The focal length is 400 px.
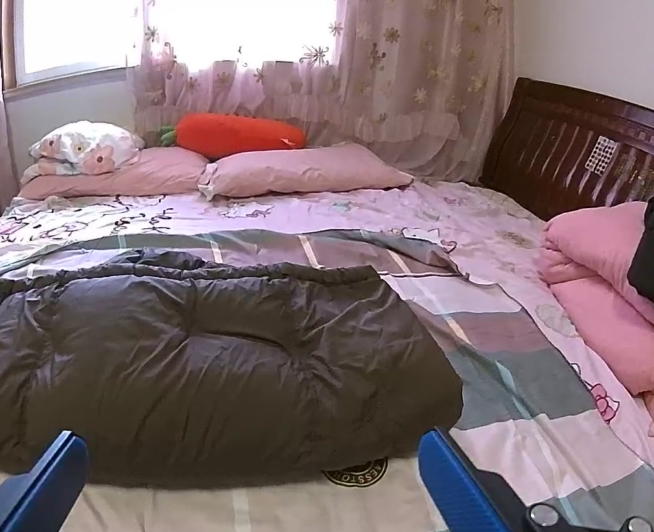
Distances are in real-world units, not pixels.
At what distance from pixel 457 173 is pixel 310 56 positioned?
82.1 cm

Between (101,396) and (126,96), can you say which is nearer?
(101,396)

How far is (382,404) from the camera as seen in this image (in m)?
0.375

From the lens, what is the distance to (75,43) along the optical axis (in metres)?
1.275

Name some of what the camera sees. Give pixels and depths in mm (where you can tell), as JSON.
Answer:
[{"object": "pink quilt", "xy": [649, 318]}, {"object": "orange carrot cushion", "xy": [238, 133], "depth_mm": 1420}]

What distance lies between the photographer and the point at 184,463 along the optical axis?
31.7 centimetres

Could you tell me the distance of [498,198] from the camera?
1.550 m

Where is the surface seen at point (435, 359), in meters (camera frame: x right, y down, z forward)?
(0.120, 0.096, 0.413)

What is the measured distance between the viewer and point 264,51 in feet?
4.645

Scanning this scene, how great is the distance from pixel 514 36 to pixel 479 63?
30.5cm

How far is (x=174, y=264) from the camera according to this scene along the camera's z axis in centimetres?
48.9

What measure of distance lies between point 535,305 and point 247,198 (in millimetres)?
859

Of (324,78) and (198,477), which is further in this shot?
(324,78)

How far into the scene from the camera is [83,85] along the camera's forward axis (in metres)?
1.314

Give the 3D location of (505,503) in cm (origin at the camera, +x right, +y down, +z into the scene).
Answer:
(4.4, 5.2, 7.4)

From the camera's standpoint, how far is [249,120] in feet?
4.800

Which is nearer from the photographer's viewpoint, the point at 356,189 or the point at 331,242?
the point at 331,242

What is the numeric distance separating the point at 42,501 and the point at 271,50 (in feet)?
5.382
